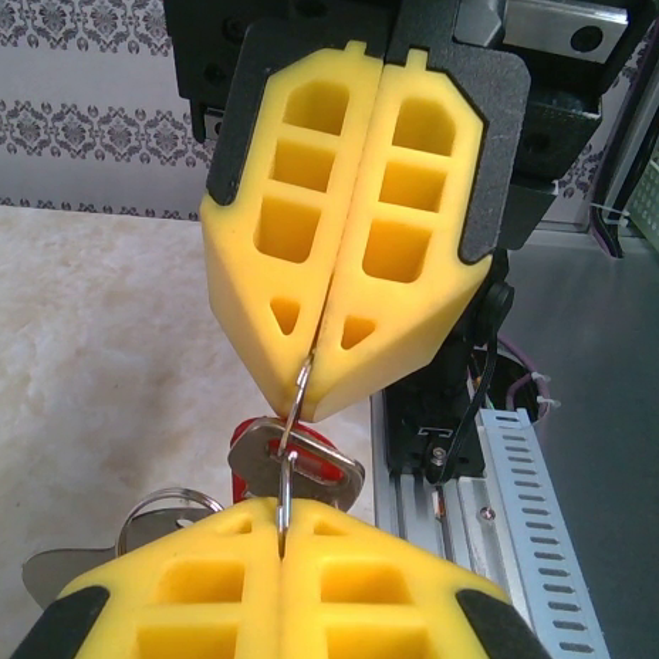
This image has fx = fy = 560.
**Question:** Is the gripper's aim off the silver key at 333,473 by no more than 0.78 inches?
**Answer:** Yes.

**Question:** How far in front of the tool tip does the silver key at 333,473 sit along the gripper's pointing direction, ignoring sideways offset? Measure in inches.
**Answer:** The silver key at 333,473: 0.5 inches.

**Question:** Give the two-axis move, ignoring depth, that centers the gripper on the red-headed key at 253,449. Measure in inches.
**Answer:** Shift it 0.2 inches to the left and 0.2 inches up.

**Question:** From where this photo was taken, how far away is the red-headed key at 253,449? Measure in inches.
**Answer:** Looks like 4.2 inches.

